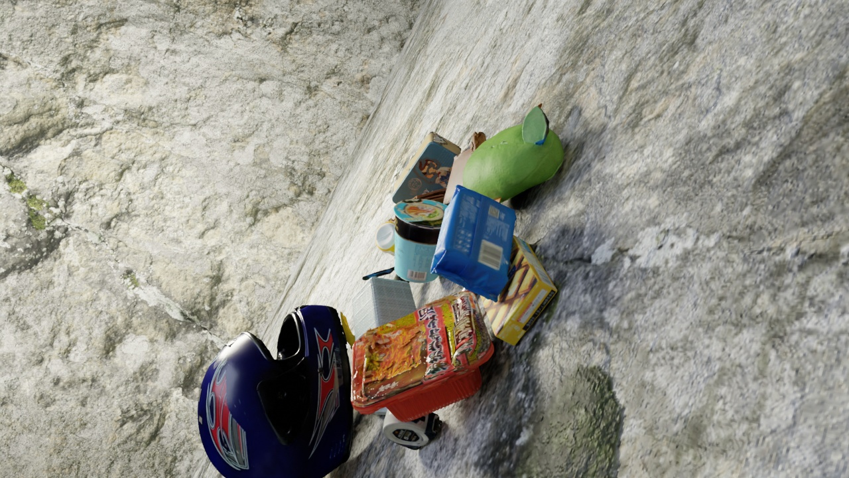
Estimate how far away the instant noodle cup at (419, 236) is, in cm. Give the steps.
Endpoints: (423, 199), (421, 282)
True span ≈ 14.2 cm
Span in pixels = √((423 − 421)² + (282 − 199)²) = 83 px
Focal length ≈ 610 px
Distance from the camera = focal length × true span / span in pixels = 610 × 14.2 / 83 = 104.4 cm
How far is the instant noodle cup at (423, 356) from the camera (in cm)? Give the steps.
Endpoints: (351, 404), (493, 343)
True span ≈ 19.7 cm
Span in pixels = √((493 − 351)² + (404 − 343)²) = 155 px
Distance from the camera = focal length × true span / span in pixels = 610 × 19.7 / 155 = 77.5 cm
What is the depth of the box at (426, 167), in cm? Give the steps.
Endpoints: (439, 135), (396, 203)
True span ≈ 17.4 cm
Span in pixels = √((439 − 396)² + (203 − 135)²) = 80 px
Distance from the camera = focal length × true span / span in pixels = 610 × 17.4 / 80 = 132.7 cm
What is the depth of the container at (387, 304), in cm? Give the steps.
Endpoints: (349, 321), (411, 292)
True span ≈ 11.5 cm
Span in pixels = √((411 − 349)² + (321 − 292)²) = 68 px
Distance from the camera = focal length × true span / span in pixels = 610 × 11.5 / 68 = 103.2 cm
